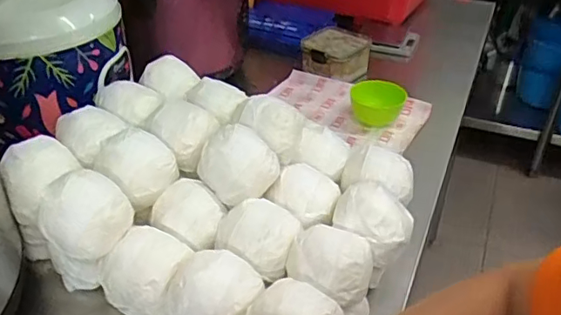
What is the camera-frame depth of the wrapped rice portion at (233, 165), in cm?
61.1
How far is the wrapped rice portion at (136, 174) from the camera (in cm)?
59.8
